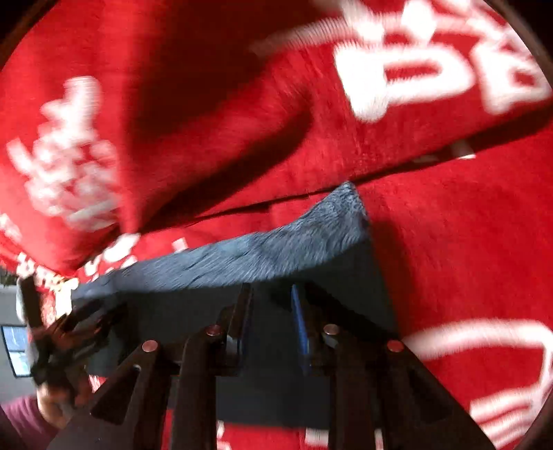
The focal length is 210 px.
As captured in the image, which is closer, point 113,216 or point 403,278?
point 403,278

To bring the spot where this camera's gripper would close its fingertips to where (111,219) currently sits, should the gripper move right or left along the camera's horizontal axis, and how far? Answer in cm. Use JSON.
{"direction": "left", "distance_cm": 18.3}

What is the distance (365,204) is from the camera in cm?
14.0

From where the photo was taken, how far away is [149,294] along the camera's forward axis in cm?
19.9

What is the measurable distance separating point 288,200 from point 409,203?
0.094 m

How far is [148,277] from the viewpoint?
0.203 m

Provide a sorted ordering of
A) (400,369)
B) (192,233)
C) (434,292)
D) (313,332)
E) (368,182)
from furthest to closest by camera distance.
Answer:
(192,233) > (368,182) > (434,292) > (313,332) > (400,369)

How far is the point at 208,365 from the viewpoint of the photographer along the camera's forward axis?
0.206 ft

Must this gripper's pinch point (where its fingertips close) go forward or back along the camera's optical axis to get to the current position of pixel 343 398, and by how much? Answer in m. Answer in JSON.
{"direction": "back", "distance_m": 0.082}

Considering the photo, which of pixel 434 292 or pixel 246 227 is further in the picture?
pixel 246 227

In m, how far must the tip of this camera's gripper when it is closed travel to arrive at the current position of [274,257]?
0.027

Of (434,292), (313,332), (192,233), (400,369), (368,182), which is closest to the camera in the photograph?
(400,369)

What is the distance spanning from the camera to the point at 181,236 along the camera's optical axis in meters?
0.205

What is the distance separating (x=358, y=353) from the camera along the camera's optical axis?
0.064 metres

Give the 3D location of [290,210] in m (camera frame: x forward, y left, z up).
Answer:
(0.169, -0.015, 0.020)

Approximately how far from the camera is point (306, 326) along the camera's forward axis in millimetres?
81

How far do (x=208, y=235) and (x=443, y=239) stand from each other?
19.2 centimetres

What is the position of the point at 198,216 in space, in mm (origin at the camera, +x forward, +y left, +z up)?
(187, 67, 18)

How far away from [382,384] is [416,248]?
0.094 meters

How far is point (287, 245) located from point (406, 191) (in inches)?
3.75

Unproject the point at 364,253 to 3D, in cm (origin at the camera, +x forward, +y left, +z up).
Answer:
(12.6, -5.9, -1.1)

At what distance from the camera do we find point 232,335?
7.7 cm

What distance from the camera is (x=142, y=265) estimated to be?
214mm

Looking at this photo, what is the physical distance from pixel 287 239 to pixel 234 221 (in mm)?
62

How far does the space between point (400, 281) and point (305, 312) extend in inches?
2.90

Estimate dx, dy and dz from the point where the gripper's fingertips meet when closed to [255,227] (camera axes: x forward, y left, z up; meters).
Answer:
(0.050, 0.015, 0.043)
